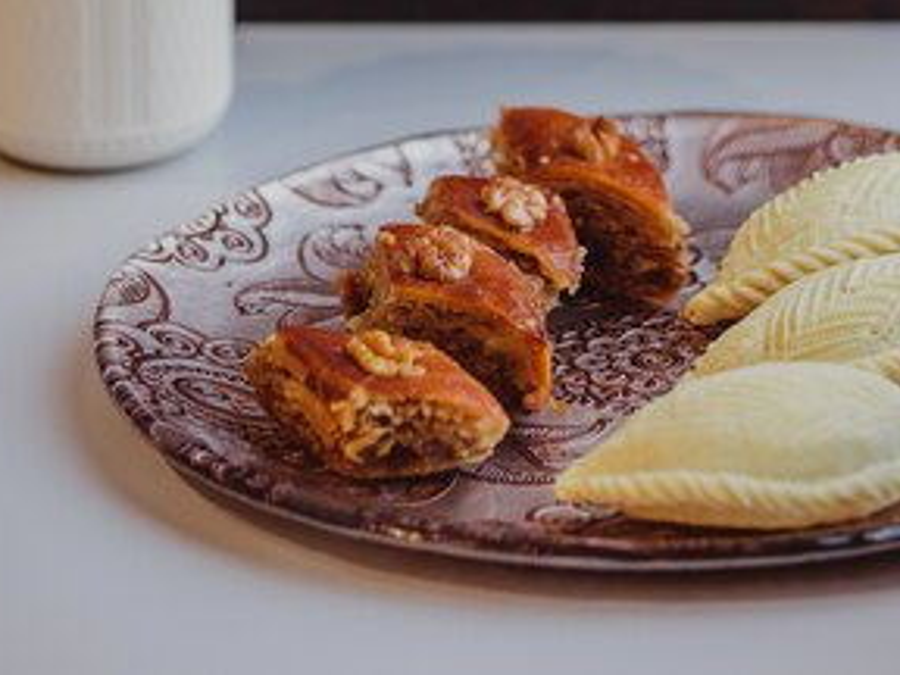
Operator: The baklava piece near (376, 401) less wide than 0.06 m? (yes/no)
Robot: yes
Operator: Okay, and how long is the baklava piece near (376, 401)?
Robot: 0.06 m
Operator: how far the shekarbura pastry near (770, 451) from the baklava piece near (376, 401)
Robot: 0.10 m
